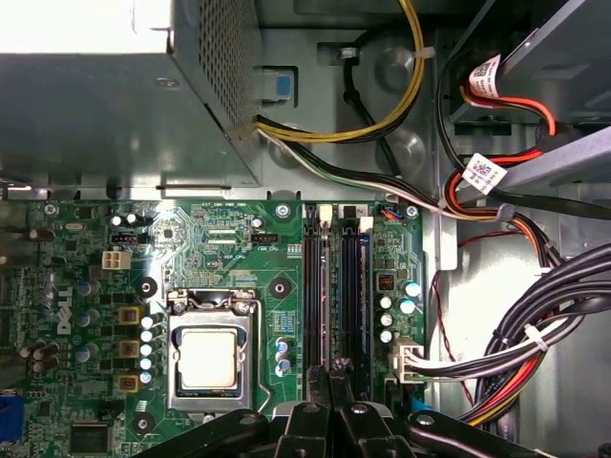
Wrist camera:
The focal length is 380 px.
Question: How far does the point at (404, 77) lie from the point of view of this shot?
a: 133 mm
b: 674 mm
c: 392 mm
d: 228 mm
Answer: d

Question: Please tell me the depth of the point at (347, 276) as seen from the camera.
a: 205 mm
b: 295 mm
c: 424 mm
d: 611 mm
Answer: a

Question: How far from the camera would you say the point at (423, 282) is?
a: 116 mm
b: 782 mm
c: 414 mm
d: 219 mm
Answer: d

Question: What distance separates the point at (494, 389) from the camera?
a: 273 mm
b: 160 mm
Answer: b

